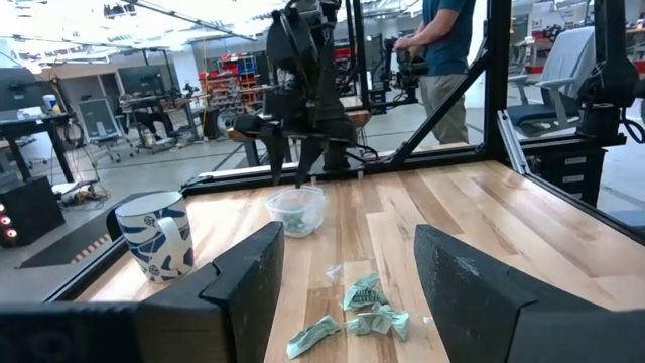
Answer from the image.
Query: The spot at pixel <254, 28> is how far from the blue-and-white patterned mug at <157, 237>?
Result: 4.491 m
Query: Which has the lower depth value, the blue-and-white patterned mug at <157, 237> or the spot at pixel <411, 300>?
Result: the spot at pixel <411, 300>
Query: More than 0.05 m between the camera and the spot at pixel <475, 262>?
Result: yep
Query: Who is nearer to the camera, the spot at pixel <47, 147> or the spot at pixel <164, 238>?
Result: the spot at pixel <164, 238>
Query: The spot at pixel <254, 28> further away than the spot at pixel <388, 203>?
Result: yep
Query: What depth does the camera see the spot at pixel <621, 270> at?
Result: 0.346 m
